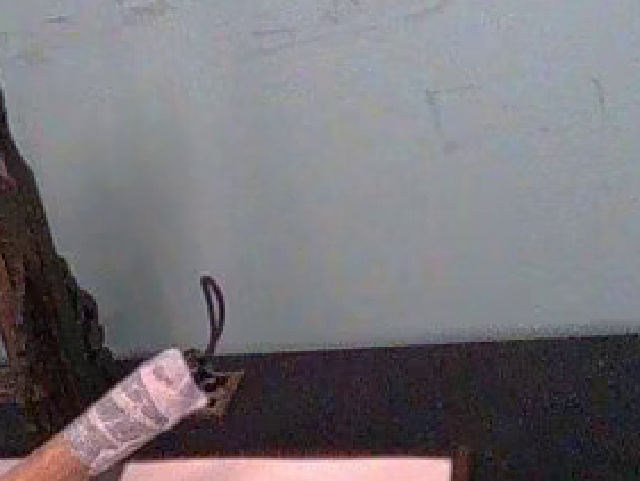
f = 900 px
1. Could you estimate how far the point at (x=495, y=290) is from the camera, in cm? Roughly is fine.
around 41 cm
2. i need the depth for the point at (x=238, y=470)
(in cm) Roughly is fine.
around 35 cm
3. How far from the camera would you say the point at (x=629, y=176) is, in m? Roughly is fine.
around 0.38 m
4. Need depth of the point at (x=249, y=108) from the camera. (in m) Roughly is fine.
around 0.39 m
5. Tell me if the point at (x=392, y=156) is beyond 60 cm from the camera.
nope
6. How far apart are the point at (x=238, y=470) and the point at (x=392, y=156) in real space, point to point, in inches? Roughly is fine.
around 6 in
